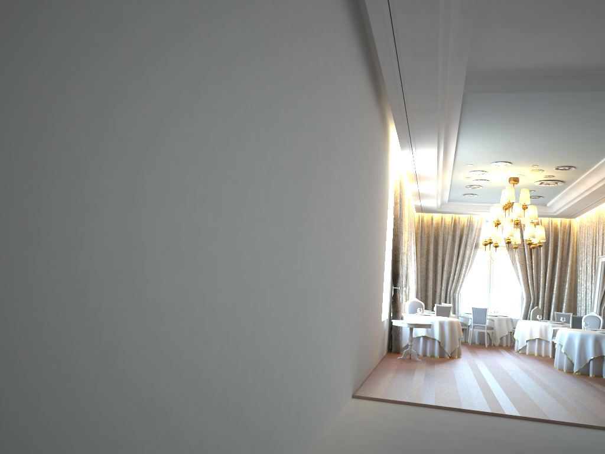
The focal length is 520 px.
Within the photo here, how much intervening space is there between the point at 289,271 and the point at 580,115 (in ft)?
22.2

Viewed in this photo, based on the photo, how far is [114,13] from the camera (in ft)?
5.20

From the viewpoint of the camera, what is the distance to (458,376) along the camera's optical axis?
29.3 ft

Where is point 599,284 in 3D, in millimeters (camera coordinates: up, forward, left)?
(-1448, 13303, -7538)

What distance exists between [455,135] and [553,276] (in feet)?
31.2

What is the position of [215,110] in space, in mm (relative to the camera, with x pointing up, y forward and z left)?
(516, 2316, 385)

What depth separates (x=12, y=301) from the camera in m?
1.25

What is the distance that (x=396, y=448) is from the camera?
4.75 m

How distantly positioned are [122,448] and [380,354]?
887 cm

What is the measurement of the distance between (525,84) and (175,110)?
6819mm

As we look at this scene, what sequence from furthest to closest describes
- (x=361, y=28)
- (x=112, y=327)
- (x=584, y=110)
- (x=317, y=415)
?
(x=584, y=110)
(x=361, y=28)
(x=317, y=415)
(x=112, y=327)

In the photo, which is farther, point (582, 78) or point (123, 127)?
point (582, 78)

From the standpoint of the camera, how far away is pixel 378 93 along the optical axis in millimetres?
8006

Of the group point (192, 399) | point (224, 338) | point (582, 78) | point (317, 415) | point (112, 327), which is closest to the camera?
point (112, 327)

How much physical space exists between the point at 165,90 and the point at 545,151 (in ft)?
32.9

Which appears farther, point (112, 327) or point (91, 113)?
point (112, 327)

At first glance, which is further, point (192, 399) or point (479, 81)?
point (479, 81)

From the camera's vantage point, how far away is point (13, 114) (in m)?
1.23

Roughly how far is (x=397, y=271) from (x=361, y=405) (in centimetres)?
581

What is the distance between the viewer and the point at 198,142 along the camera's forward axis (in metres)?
2.17

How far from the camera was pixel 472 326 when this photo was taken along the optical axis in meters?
14.9

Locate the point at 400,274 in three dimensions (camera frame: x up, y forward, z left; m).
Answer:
(-1.08, 11.92, -2.22)

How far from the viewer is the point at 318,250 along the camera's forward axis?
4.45m
